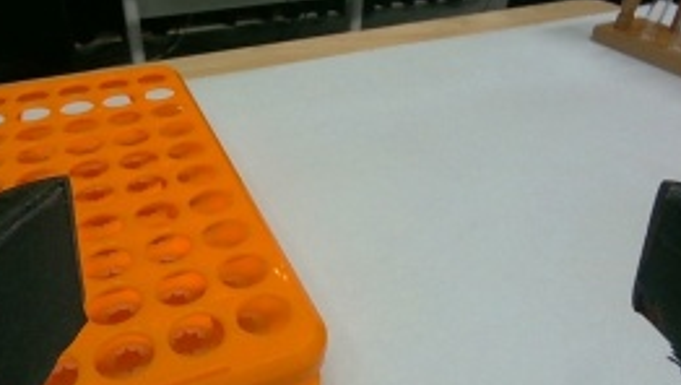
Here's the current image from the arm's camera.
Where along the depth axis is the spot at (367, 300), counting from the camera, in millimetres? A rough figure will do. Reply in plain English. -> Depth: 263 millimetres.
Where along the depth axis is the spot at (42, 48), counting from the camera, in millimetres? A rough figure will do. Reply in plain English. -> Depth: 1595 millimetres.
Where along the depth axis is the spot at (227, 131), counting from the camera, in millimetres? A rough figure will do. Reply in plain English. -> Depth: 382 millimetres.
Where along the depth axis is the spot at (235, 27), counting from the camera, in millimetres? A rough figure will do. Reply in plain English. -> Depth: 2234 millimetres.
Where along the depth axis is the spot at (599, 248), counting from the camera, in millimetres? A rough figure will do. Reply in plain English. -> Depth: 303 millimetres.
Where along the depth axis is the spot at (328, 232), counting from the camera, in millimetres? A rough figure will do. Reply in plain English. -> Depth: 301 millimetres.
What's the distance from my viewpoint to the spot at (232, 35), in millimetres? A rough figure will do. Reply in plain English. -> The depth is 2173 millimetres.
